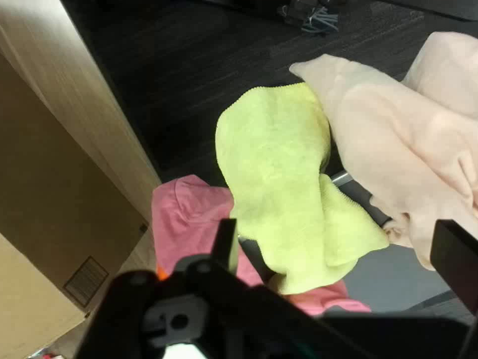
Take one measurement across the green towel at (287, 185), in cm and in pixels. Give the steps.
Actual size ≈ 19.9 cm
Endpoints: (242, 95), (336, 281)
Size in pixels = sqrt((336 - 242)^2 + (281 - 95)^2) = 208 px
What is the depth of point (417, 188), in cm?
26.4
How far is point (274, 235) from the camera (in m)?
0.289
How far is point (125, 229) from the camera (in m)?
0.613
